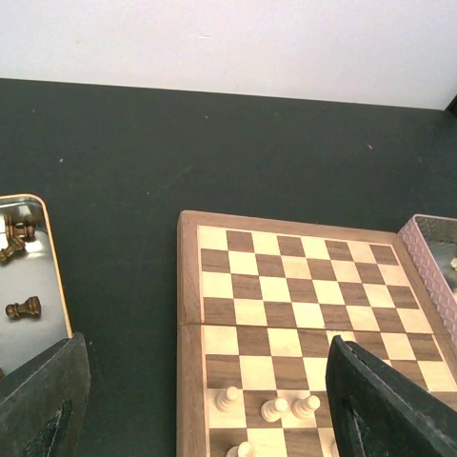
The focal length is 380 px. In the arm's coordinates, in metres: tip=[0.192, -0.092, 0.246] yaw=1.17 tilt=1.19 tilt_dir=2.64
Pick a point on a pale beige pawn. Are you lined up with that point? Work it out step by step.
Pale beige pawn: at (272, 409)
Spot straight below the gripper: below the picture
Offset right in the picture ≈ 0.096 m
Offset up in the picture ≈ 0.051 m
Picture right, in the arm's axes = (cos(yaw), sin(yaw)) = (cos(1.17), sin(1.17)) = (0.390, 0.921)
Picture up, in the arm's axes = (-sin(yaw), cos(yaw)) = (-0.921, 0.390)
Move = offset right × picture right + offset up × picture up = 0.096 × (0.390, 0.921) + 0.051 × (-0.921, 0.390) = (-0.010, 0.108) m
Target = tip + move = (0.192, -0.092) + (-0.010, 0.108) = (0.182, 0.016) m
Length of the move = √((-0.010)² + 0.108²) = 0.108 m
Lined up (within 0.02 m)? 0.108 ≥ 0.02, so no
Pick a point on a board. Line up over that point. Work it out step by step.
Board: at (269, 289)
Spot straight below the gripper: below the picture
Offset right in the picture ≈ 0.111 m
Offset up in the picture ≈ 0.173 m
Picture right, in the arm's axes = (cos(yaw), sin(yaw)) = (cos(1.17), sin(1.17)) = (0.390, 0.921)
Picture up, in the arm's axes = (-sin(yaw), cos(yaw)) = (-0.921, 0.390)
Move = offset right × picture right + offset up × picture up = 0.111 × (0.390, 0.921) + 0.173 × (-0.921, 0.390) = (-0.116, 0.170) m
Target = tip + move = (0.192, -0.092) + (-0.116, 0.170) = (0.076, 0.078) m
Length of the move = √((-0.116)² + 0.170²) = 0.206 m
Lined up before the move (within 0.02 m)? 0.206 ≥ 0.02, so no
